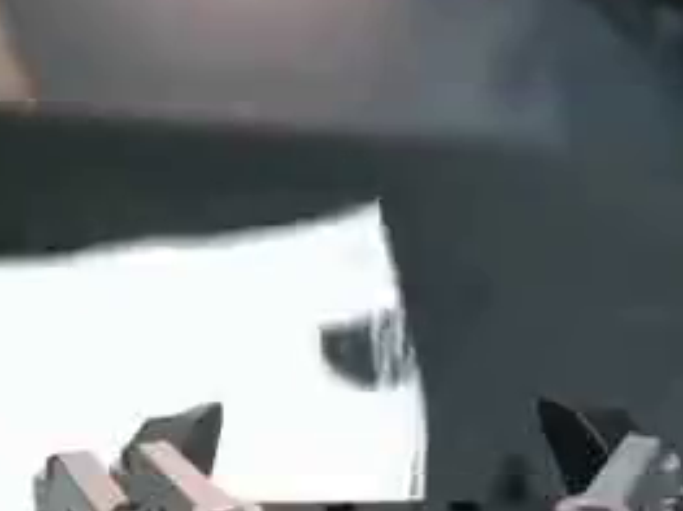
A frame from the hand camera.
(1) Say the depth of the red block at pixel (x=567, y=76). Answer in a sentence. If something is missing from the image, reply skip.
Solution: skip
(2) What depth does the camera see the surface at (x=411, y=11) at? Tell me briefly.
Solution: 205.1 cm, roughly.
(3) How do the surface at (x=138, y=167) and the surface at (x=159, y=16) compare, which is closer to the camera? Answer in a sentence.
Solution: That's the surface at (x=138, y=167).
